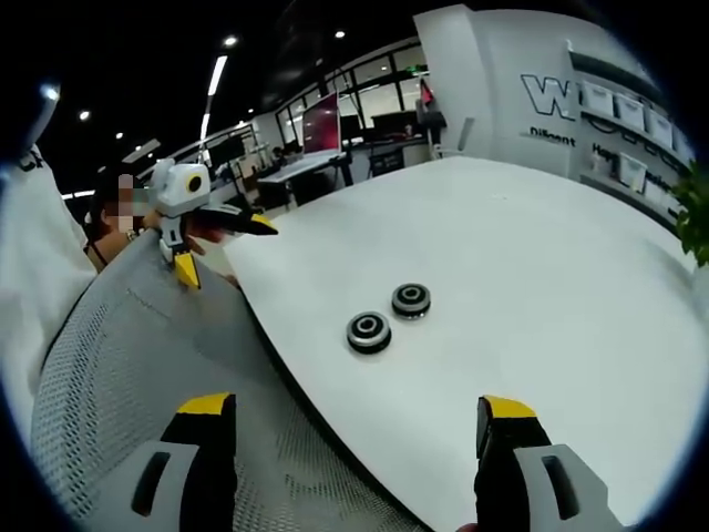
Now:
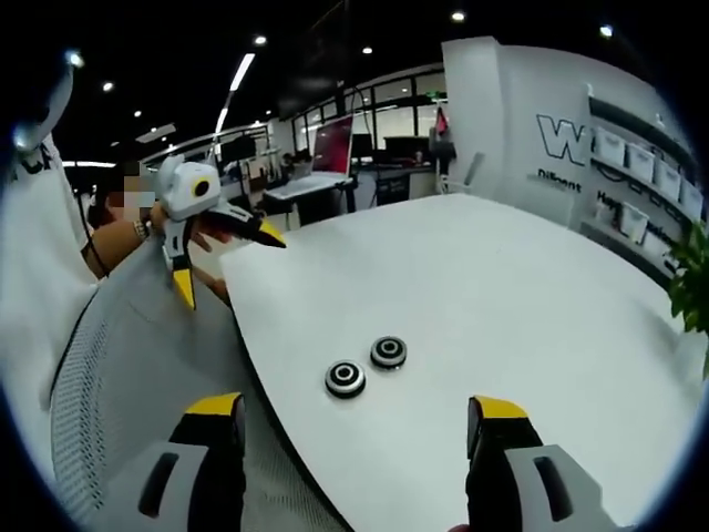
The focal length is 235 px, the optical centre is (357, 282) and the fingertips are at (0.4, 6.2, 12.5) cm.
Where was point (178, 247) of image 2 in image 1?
[177, 238]
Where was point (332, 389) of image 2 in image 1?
[355, 344]
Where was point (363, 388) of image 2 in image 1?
[389, 340]
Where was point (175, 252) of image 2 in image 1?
[174, 241]
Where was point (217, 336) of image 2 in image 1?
[226, 314]
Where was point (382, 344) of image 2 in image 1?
[403, 291]
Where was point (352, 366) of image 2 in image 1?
[375, 317]
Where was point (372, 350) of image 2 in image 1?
[394, 299]
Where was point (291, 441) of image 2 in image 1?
[319, 411]
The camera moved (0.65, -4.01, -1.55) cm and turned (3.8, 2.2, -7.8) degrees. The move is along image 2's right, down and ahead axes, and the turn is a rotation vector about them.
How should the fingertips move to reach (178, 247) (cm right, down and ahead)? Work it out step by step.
Match in image 1: (177, 238)
Lens distortion: too large to triangulate
Estimated depth ≈ 22.2 cm
Right of the camera ≈ -21.6 cm
Down from the camera ≈ -4.2 cm
From the fingertips = (right, down, depth) − fingertips = (-21.6, -4.2, 22.2) − (0.4, 6.2, 12.5) = (-22.0, -10.4, 9.7) cm
Would the fingertips close on that exact spot? no
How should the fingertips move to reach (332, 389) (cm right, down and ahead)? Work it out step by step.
Match in image 1: (355, 344)
Lens distortion: too large to triangulate
Estimated depth ≈ 23.0 cm
Right of the camera ≈ -2.6 cm
Down from the camera ≈ 11.4 cm
From the fingertips = (right, down, depth) − fingertips = (-2.6, 11.4, 23.0) − (0.4, 6.2, 12.5) = (-3.0, 5.2, 10.5) cm
Would the fingertips close on that exact spot? no
